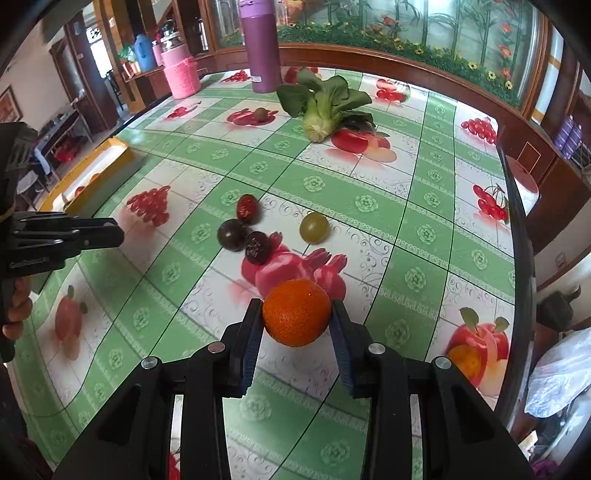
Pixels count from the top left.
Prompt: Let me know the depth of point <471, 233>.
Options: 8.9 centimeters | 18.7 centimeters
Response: 18.7 centimeters

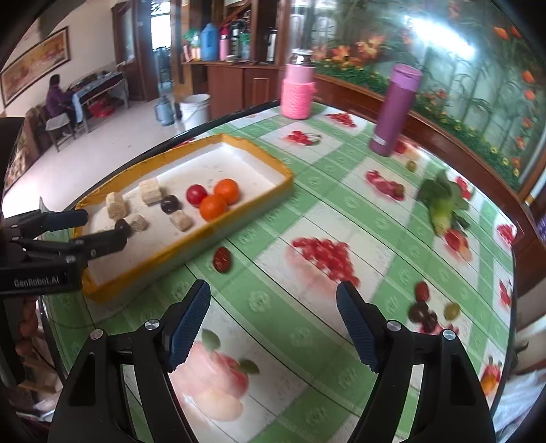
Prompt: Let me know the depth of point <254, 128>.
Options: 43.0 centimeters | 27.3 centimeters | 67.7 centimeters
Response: 43.0 centimeters

